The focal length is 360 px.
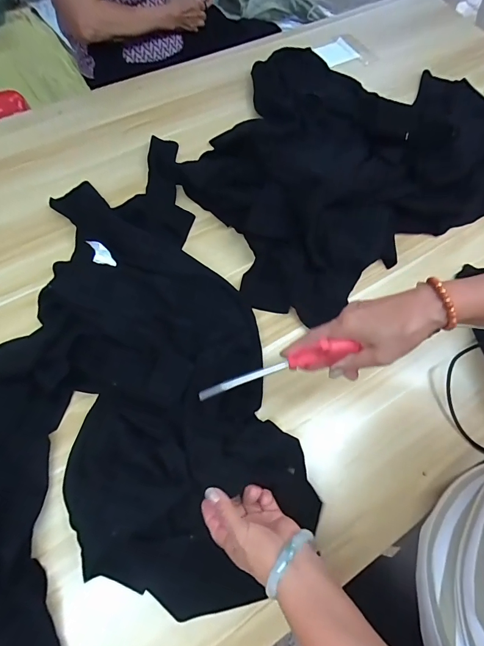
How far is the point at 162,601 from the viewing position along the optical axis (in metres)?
0.446

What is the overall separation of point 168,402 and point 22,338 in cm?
24.0

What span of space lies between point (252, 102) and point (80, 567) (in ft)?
2.836

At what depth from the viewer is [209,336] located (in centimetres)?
57.0

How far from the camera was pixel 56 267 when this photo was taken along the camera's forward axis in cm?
61.4

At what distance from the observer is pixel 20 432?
1.683 ft

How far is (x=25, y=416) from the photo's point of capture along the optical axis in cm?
51.9

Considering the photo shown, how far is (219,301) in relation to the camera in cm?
58.3

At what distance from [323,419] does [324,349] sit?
21.7 cm

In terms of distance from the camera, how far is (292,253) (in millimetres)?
593

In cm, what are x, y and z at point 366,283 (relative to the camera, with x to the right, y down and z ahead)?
(22.0, -7.0, 63.5)

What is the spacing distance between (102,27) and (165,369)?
0.838 m

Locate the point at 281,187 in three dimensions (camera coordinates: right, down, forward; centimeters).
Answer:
(6.7, -22.7, 60.0)

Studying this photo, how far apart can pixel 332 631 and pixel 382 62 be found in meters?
1.066

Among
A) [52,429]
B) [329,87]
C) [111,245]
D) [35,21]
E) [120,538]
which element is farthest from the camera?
[35,21]

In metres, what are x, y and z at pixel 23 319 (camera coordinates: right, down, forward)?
(-0.343, -0.006, 0.585)

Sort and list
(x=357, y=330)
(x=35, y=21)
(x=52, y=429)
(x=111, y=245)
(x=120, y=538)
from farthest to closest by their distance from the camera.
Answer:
(x=35, y=21) → (x=111, y=245) → (x=52, y=429) → (x=120, y=538) → (x=357, y=330)

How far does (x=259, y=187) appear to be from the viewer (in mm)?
618

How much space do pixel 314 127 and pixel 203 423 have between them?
0.600 metres

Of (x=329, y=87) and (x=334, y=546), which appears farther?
(x=329, y=87)

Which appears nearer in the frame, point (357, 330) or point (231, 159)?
point (357, 330)

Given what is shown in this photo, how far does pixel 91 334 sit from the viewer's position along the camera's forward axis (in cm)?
50.7

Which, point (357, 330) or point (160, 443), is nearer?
point (357, 330)
